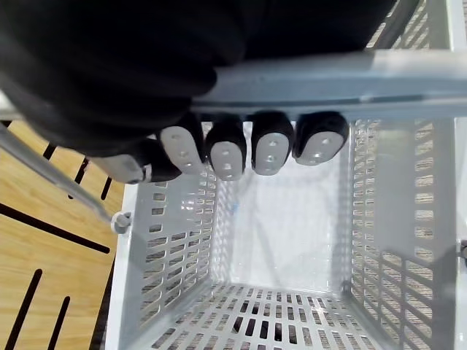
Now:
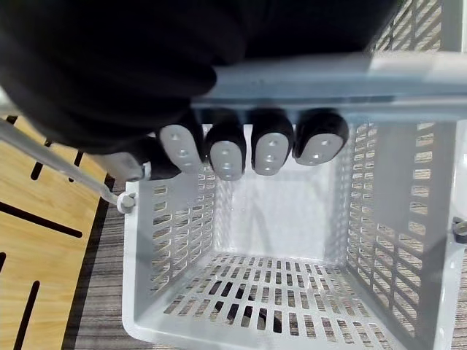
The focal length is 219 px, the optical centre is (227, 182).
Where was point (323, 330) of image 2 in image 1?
out of view
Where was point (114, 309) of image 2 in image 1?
hidden
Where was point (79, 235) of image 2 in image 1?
[107, 250]
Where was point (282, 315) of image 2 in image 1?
out of view
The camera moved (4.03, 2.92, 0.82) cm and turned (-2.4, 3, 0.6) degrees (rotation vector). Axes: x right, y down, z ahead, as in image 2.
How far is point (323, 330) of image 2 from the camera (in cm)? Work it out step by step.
Same point in image 1: out of view, so can't triangulate
Depth by eye ≈ 18.8 cm
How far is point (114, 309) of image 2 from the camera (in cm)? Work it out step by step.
Same point in image 1: hidden, so can't triangulate
Depth by eye ≈ 69.9 cm
